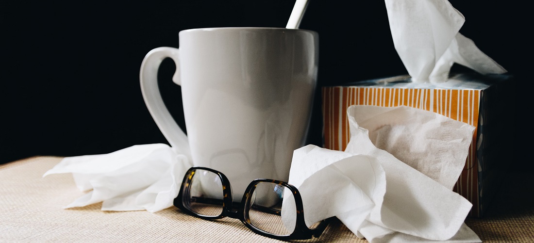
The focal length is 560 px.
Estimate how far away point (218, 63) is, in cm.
36.3
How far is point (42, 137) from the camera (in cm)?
55.4
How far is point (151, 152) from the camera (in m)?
0.426
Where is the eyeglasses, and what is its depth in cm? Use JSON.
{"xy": [251, 206], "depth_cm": 35.6}
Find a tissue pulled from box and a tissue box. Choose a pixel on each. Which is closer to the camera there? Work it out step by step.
Tissue pulled from box: at (127, 178), depth: about 41.0 cm
Tissue box: at (449, 104), depth: about 34.6 cm
Compare the depths: 34.6 < 41.0
Closer to the camera: tissue box
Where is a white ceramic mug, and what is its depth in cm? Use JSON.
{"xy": [238, 99], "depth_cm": 36.5}
